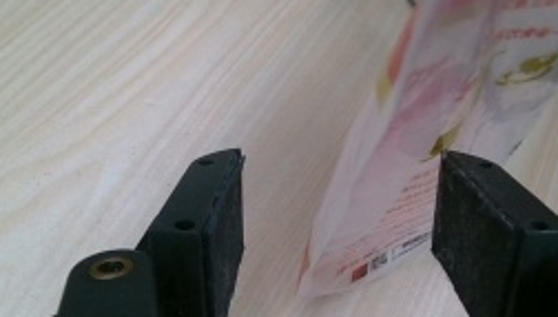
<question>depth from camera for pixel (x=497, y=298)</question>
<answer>Roughly 81 millimeters.</answer>
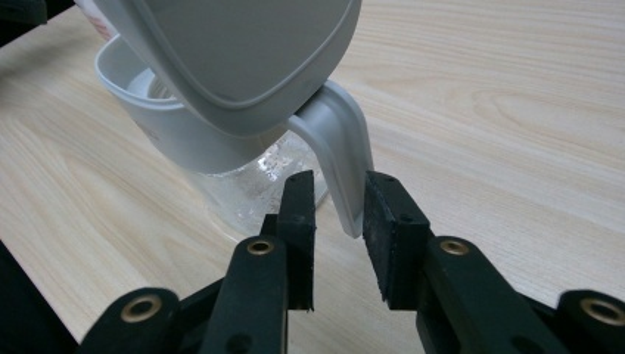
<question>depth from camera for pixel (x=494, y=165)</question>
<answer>Roughly 185 millimeters.</answer>
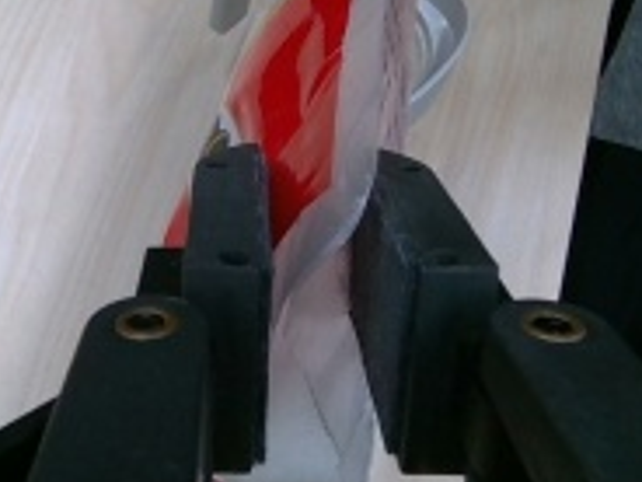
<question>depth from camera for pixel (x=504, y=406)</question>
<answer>Roughly 75 millimeters.</answer>
